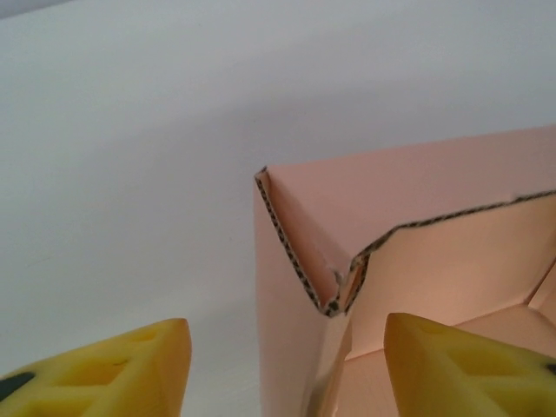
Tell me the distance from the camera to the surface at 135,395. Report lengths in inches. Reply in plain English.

About 2.5 inches from the camera.

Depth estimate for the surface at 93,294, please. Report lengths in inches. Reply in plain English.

It's 9.8 inches away.

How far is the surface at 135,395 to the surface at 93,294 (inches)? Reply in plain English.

roughly 8.5 inches

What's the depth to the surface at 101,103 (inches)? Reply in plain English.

Depth: 12.1 inches.

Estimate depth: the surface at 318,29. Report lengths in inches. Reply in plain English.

13.7 inches.

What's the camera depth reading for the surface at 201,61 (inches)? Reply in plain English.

About 12.9 inches.

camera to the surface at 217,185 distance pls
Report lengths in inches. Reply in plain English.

Depth: 11.1 inches.

